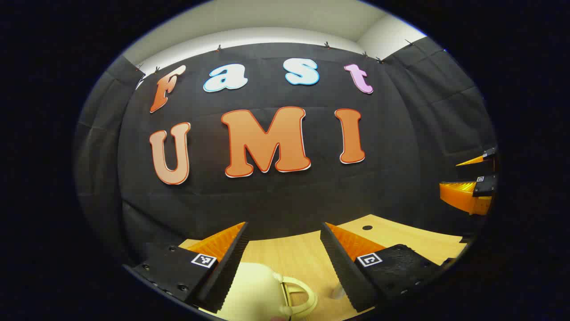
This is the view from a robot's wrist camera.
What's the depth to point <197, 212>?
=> 58.8 centimeters
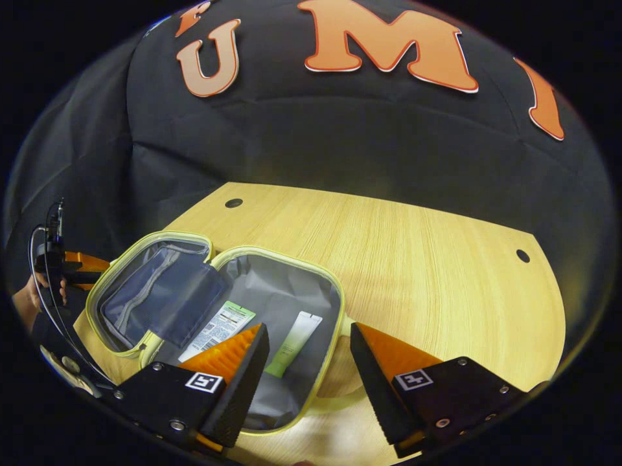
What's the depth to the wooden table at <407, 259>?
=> 41.7 centimeters
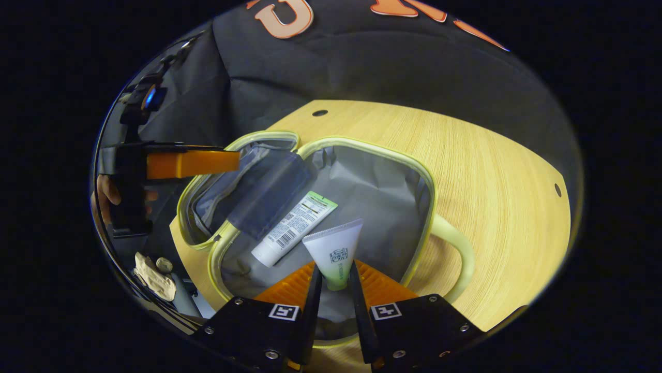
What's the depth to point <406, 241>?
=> 20.2 centimeters
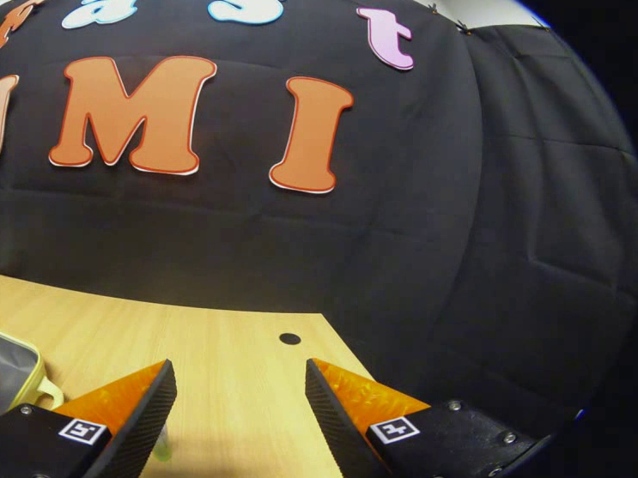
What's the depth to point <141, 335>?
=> 47.8 centimeters
